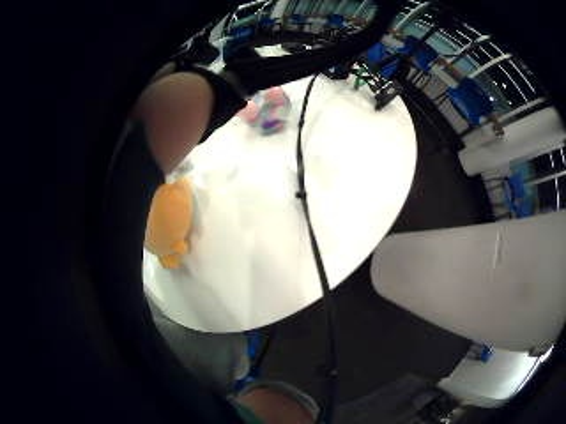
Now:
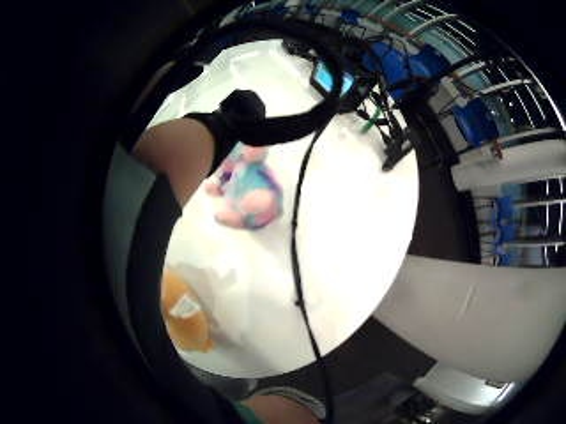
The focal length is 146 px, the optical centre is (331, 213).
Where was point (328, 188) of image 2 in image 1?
[328, 114]
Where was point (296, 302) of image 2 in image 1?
[297, 195]
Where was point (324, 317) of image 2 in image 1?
[331, 223]
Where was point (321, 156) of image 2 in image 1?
[321, 100]
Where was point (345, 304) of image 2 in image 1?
[355, 210]
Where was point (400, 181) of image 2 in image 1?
[393, 120]
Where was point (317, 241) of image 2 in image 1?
[320, 145]
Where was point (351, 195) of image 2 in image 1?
[348, 120]
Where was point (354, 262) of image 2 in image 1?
[358, 167]
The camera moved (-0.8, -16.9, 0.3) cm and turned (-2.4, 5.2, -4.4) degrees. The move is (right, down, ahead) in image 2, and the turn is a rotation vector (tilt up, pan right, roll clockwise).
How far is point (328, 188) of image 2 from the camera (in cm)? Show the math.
Same point in image 1: (328, 114)
Lens distortion: too large to triangulate
Estimated depth ≈ 23.7 cm
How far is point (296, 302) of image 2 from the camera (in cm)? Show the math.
Same point in image 1: (297, 195)
Lens distortion: too large to triangulate
Estimated depth ≈ 18.4 cm
